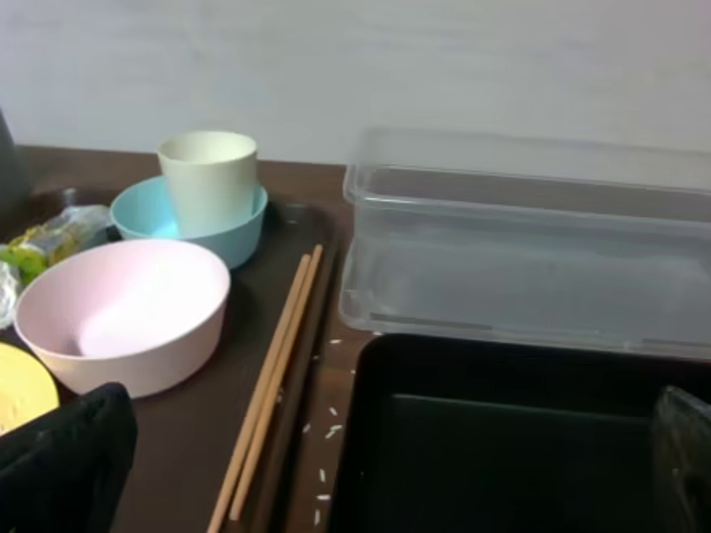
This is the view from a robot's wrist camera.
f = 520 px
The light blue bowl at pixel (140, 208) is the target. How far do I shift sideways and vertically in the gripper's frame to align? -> left: 20.1 centimeters, down: 8.1 centimeters
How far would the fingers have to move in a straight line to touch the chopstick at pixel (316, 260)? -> approximately 33.7 centimeters
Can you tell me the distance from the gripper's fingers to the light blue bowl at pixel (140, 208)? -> approximately 38.9 centimeters
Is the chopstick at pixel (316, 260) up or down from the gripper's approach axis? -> down
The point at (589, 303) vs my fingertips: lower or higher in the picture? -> higher
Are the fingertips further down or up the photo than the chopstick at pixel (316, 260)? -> down
